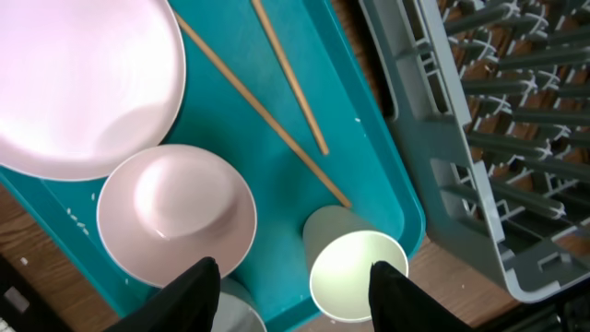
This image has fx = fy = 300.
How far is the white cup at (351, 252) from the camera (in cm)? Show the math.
Real size ~ 7.1 cm
Endpoints: (313, 299), (373, 227)
Size in the image = sqrt((373 - 313)**2 + (299 - 227)**2) = 94 px
Depth = focal length * real size / size in the image = 300 * 7.1 / 94 = 22.7 cm
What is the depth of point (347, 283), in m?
0.251
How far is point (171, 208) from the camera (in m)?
0.272
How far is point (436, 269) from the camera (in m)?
0.341
